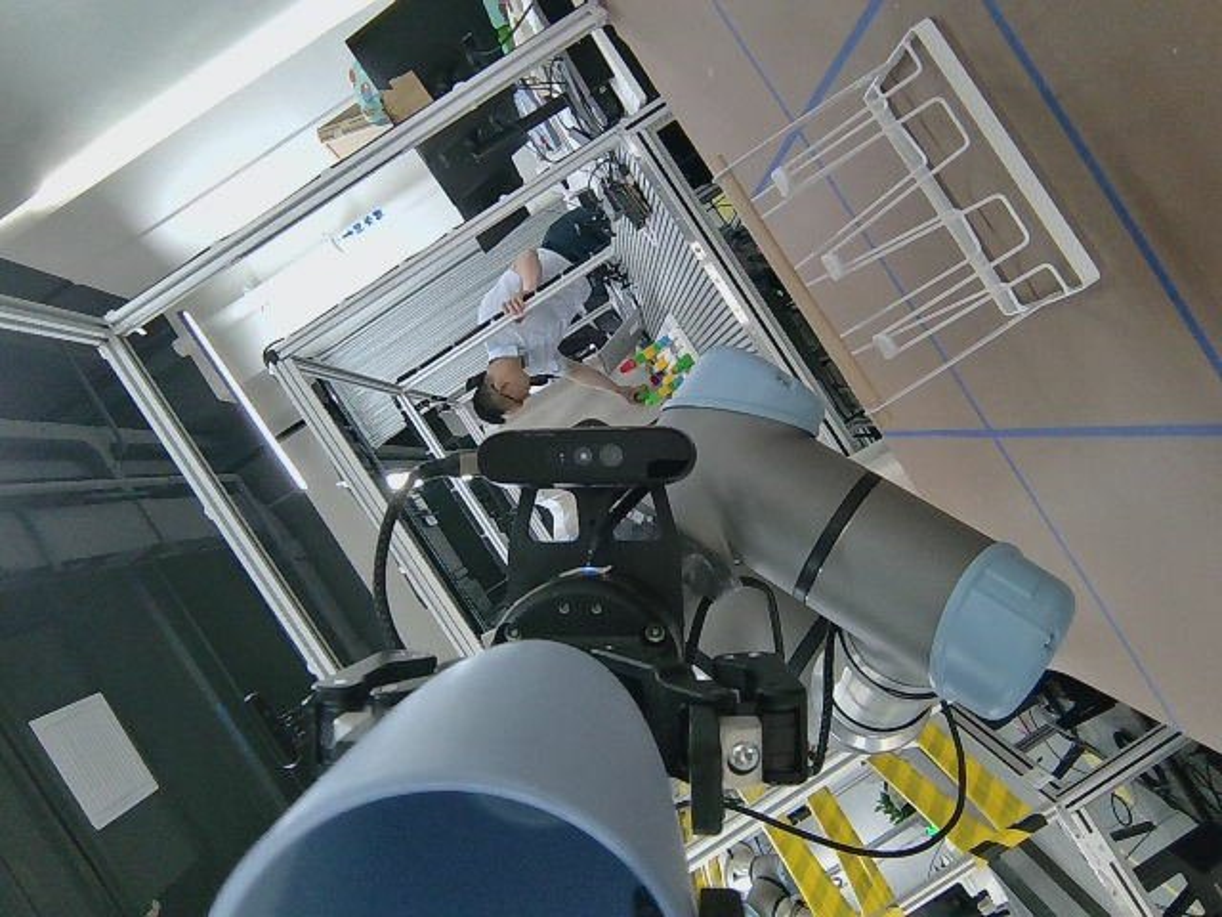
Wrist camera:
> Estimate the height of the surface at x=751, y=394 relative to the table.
28.3 cm.
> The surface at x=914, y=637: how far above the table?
28.6 cm.
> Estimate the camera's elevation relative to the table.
35.0 cm.
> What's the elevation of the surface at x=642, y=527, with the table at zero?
36.4 cm.
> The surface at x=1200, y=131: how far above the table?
0.0 cm.
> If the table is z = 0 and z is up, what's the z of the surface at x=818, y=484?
28.2 cm.
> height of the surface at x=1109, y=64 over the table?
0.0 cm.
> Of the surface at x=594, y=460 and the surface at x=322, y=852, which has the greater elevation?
The surface at x=322, y=852.
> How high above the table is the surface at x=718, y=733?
37.1 cm.
